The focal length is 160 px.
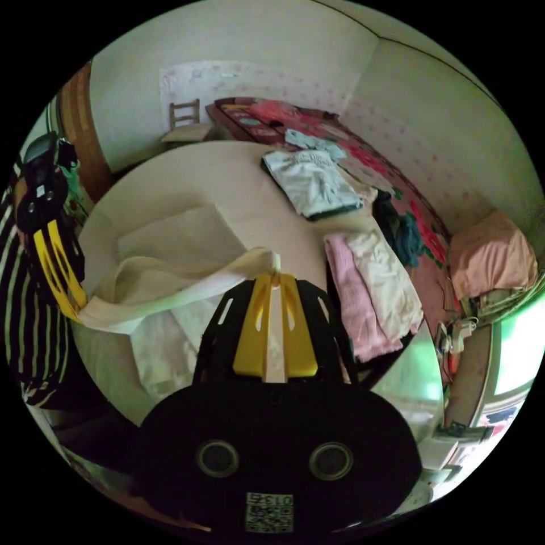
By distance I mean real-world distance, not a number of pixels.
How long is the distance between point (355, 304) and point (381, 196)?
644 millimetres

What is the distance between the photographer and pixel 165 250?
0.285m

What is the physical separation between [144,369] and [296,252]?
385 millimetres

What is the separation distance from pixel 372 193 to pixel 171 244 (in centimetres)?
76.8

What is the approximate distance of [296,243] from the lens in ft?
1.202

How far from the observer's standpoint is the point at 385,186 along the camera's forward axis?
850mm

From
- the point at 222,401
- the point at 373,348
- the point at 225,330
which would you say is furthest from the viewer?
the point at 373,348

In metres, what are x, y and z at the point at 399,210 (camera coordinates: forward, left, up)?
(0.753, -0.773, 0.421)

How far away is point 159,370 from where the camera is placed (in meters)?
0.201

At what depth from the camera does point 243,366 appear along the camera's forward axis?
60mm

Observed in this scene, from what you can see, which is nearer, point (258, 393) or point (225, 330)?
point (258, 393)

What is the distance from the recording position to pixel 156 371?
20.0 centimetres

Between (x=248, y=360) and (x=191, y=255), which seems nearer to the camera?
(x=248, y=360)

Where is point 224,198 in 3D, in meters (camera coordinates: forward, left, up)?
(0.375, 0.131, 0.209)

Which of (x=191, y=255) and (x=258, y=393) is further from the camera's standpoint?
(x=191, y=255)

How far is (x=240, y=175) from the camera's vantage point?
427 mm

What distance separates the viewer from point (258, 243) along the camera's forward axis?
344 millimetres

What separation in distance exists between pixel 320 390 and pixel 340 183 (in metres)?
0.542

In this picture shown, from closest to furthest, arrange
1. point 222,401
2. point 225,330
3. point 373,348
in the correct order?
point 222,401 → point 225,330 → point 373,348

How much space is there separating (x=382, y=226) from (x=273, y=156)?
457 mm

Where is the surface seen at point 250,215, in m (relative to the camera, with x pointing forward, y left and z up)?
(0.370, 0.058, 0.154)

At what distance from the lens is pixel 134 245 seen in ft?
0.889

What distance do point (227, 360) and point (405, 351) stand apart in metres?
0.399
